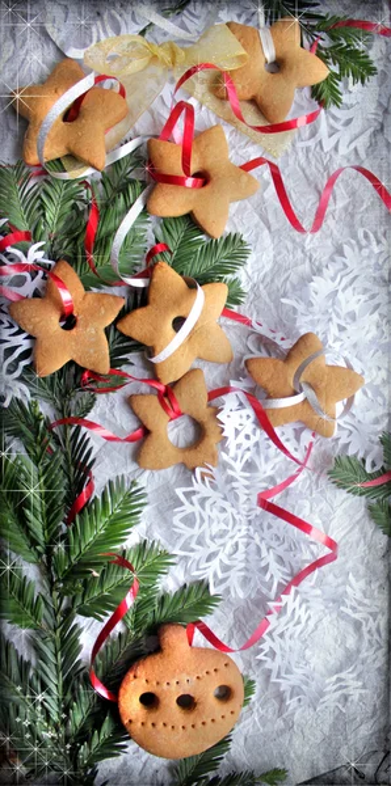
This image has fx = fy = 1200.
What is the distance between the camera and the yellow ribbon bow? Report lengths in m. Answer in JSON. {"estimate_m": 0.765}
What distance is there between the yellow ribbon bow at [158, 66] and the star-shaped cookie at [172, 317]? Report lengths in m. Answer in JSON. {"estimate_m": 0.161}
Find the depth of the star-shaped cookie at [172, 317]. Report lengths in m. Answer in JSON. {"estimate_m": 0.759}
Give me the direct distance from the spot at [280, 392] to the brown baked cookie at [180, 697]. Report lengths in m. Answer in JSON. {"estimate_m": 0.207}
For this image, determine the depth of the brown baked cookie at [180, 697]. Report lengths in m. Answer in JSON. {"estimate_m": 0.776}
